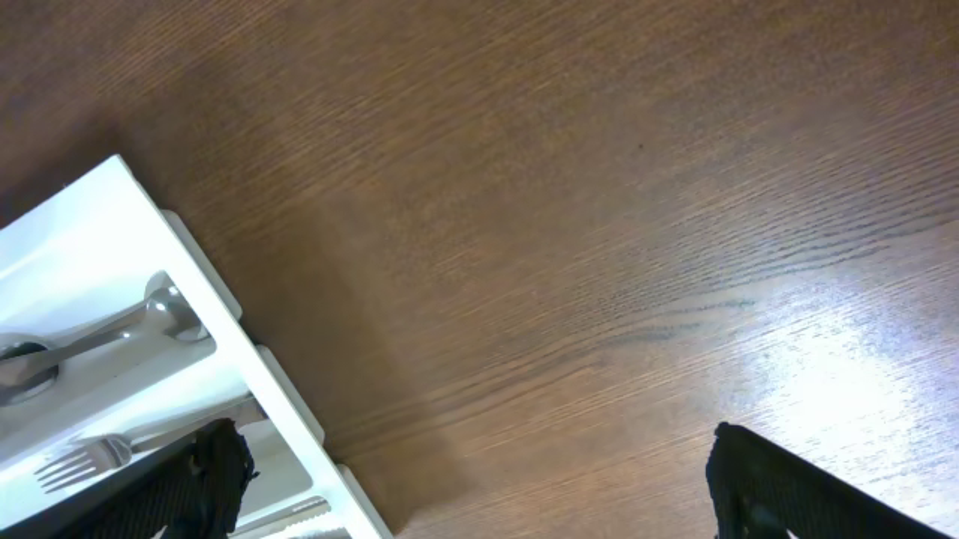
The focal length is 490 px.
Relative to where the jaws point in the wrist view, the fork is 19cm down.
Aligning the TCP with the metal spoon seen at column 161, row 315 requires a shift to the left.
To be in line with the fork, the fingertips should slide 27cm left.
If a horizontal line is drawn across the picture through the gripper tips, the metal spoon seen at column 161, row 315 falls above it.
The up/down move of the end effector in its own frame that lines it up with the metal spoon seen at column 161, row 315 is 9cm down.
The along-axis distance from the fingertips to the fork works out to 18cm.
